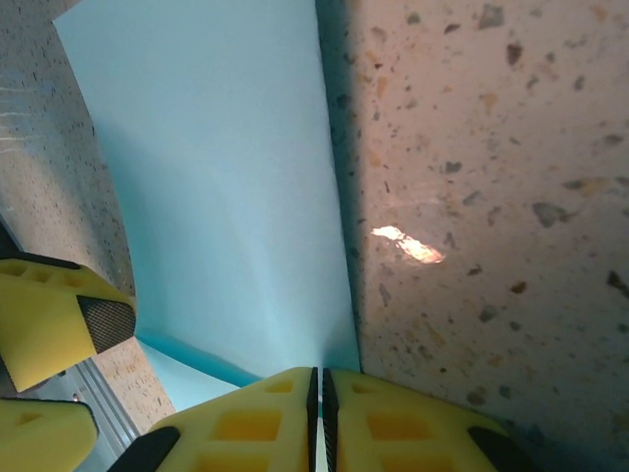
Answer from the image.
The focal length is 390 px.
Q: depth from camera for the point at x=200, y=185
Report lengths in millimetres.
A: approximately 110 millimetres
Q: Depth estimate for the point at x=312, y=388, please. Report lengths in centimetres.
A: approximately 7.9 centimetres
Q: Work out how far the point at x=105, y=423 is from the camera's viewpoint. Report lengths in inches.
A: approximately 12.5 inches
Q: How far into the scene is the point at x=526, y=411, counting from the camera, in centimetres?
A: approximately 6.1 centimetres
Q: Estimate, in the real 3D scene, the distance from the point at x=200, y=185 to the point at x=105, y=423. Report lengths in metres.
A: approximately 0.301 metres
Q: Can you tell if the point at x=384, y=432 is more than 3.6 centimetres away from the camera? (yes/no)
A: yes
